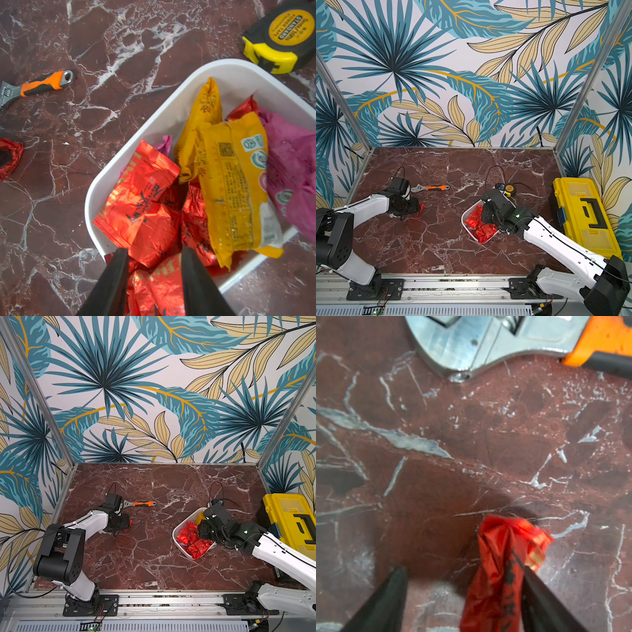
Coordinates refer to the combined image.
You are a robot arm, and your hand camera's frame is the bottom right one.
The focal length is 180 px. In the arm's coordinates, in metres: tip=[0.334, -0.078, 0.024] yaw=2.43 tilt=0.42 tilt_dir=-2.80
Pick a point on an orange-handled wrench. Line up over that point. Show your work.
Orange-handled wrench: pixel (482, 341)
Spot straight below the gripper: (458, 564)
Gap right in the image ≈ 0.009 m
Gap up in the image ≈ 0.106 m
Image right, in the arm's axes = (cos(yaw), sin(yaw)) = (cos(2.43), sin(2.43)) = (-0.757, 0.653)
Image up, in the arm's axes = (-sin(yaw), cos(yaw)) = (-0.653, -0.757)
Move = gap right · image right + gap up · image up = 0.009 · (-0.757, 0.653) + 0.106 · (-0.653, -0.757) = (-0.076, -0.074) m
New position = tip + move = (0.334, -0.078) + (-0.076, -0.074) = (0.258, -0.152) m
Distance to move = √((-0.076)² + (-0.074)²) = 0.106 m
Lined up already (within 0.02 m)? 0.106 ≥ 0.02, so no
